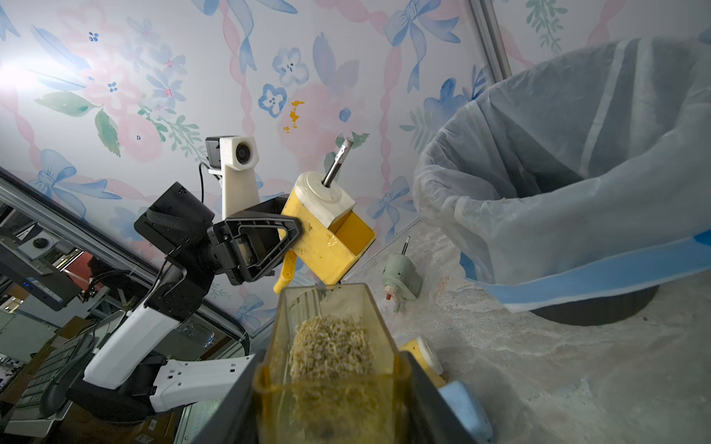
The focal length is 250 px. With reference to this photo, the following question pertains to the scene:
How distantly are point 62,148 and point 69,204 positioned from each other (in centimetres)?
12.8

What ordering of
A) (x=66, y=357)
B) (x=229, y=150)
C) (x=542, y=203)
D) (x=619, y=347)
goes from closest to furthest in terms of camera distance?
(x=542, y=203)
(x=229, y=150)
(x=619, y=347)
(x=66, y=357)

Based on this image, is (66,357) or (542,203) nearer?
(542,203)

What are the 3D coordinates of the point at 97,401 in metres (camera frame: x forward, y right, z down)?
(0.363, -0.354, 0.246)

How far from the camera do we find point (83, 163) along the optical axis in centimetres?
53.8

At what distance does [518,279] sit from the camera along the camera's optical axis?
262 mm

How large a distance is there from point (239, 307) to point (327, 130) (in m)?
0.577

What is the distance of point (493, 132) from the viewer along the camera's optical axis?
0.372 meters

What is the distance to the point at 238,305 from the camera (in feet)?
2.586

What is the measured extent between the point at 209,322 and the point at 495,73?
1.005 m

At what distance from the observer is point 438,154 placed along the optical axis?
1.181 ft

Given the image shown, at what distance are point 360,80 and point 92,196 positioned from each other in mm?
664

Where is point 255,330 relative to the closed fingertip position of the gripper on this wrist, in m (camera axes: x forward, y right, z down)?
(0.749, -0.286, 0.292)

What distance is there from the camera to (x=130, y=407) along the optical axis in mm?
375

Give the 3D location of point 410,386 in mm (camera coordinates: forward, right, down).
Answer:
(71, 20, 43)

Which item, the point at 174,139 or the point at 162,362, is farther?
the point at 174,139

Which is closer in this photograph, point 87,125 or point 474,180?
point 474,180

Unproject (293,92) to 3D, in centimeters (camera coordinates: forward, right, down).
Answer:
(54.9, -10.3, -26.7)

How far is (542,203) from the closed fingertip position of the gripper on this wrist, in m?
0.210

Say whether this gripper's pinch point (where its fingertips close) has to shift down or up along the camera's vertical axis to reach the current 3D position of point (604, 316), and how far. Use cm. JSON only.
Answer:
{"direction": "down", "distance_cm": 6.3}

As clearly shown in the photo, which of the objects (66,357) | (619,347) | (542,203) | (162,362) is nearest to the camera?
(542,203)

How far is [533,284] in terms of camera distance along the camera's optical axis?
0.849 ft

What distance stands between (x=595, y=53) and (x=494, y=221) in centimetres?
23.4

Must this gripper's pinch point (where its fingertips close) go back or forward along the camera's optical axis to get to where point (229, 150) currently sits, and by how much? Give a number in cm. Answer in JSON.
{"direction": "forward", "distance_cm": 15.5}

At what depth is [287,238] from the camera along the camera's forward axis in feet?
0.725

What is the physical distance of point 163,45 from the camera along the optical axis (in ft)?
1.529

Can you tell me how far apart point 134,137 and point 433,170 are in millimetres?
604
